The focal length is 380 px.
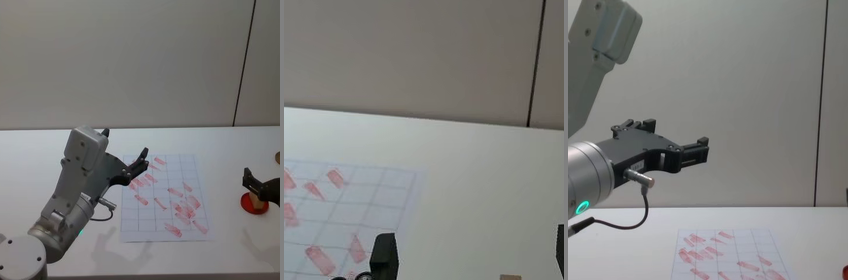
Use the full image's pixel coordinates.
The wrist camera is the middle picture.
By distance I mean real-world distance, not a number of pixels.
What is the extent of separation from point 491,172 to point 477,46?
17.5 cm

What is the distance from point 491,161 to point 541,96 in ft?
0.430

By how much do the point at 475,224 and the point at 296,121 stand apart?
324 mm

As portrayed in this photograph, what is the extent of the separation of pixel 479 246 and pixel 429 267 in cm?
5.8

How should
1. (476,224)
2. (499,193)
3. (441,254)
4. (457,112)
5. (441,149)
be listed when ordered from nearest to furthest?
(441,254), (476,224), (499,193), (441,149), (457,112)

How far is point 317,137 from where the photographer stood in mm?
560

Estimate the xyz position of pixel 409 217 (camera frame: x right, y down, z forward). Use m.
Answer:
(-0.015, 0.086, 0.431)

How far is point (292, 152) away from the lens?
0.535m

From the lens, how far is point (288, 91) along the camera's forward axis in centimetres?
62.8

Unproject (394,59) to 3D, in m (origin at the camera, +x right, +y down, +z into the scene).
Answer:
(-0.041, -0.115, 0.560)

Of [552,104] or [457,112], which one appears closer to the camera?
[552,104]

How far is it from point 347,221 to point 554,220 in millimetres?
230

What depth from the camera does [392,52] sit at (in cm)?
55.3

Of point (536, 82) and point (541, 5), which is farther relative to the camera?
point (536, 82)

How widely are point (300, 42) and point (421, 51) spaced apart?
0.177 metres

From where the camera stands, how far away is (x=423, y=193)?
46.1cm

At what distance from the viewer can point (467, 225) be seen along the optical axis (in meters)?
0.418

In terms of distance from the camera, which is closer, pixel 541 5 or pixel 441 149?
pixel 541 5

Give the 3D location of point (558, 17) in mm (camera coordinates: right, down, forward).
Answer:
(174, -159, 479)

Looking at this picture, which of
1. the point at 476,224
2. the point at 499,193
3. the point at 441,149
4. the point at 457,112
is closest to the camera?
the point at 476,224

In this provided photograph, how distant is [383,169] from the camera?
0.499m

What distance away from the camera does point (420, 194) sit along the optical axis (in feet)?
1.509

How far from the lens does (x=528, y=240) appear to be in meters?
0.396
